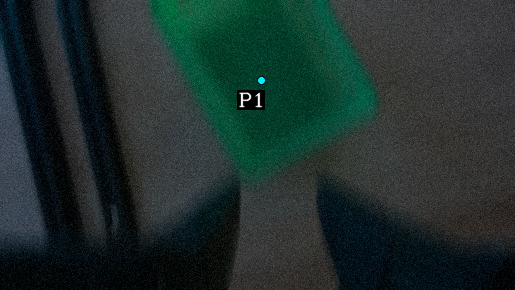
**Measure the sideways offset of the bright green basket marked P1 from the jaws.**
0.3 in to the left

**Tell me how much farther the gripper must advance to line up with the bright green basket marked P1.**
approx. 5.9 in

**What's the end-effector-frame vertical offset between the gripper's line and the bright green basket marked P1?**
1.2 in up

